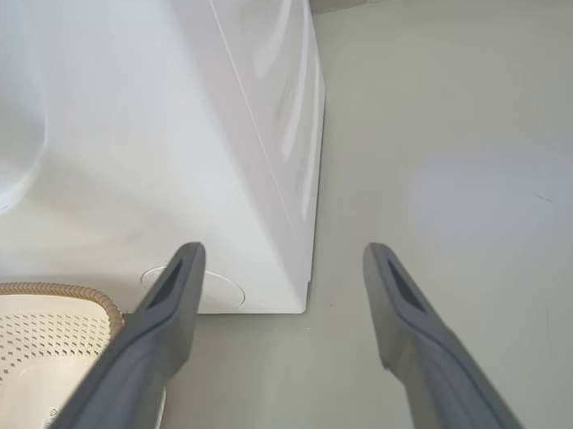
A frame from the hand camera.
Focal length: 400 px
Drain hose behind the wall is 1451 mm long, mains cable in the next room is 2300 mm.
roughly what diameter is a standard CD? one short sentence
A standard CD is 12 cm in diameter.
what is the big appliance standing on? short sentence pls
It is standing on a plain grey floor.
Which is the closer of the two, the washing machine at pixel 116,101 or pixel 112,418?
pixel 112,418
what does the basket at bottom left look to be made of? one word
Plastic
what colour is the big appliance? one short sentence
The appliance is white.
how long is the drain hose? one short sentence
The drain hose is 1451 mm long.
